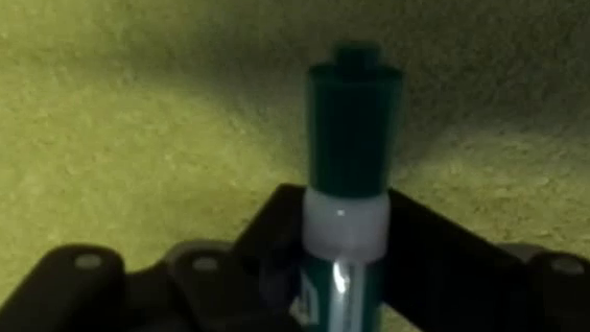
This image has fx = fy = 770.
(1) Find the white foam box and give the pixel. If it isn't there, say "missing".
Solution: missing
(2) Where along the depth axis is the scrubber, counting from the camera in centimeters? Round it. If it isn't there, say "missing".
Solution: missing
